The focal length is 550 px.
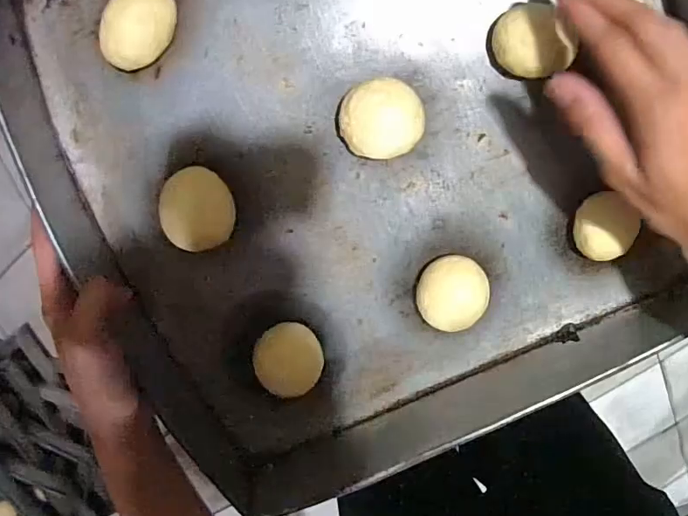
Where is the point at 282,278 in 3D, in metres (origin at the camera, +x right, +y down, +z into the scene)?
(-0.043, 0.013, 0.377)

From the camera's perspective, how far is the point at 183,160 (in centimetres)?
34.1

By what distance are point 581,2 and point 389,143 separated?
0.139 meters

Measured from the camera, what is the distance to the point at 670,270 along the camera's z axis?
0.382 meters

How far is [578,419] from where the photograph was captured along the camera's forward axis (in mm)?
523

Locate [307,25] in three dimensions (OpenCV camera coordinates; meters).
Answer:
(-0.032, -0.145, 0.324)

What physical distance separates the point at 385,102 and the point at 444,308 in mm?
143

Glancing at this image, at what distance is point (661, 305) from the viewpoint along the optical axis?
39.0 centimetres

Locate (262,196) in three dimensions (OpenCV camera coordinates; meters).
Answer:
(-0.055, -0.040, 0.356)

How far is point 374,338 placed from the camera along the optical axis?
15.52 inches

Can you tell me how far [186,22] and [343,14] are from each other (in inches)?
3.97

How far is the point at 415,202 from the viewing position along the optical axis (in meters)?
0.362

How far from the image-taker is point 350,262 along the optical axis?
1.235 ft

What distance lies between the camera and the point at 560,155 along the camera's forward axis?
36.1 cm

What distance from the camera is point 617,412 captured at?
4.550ft
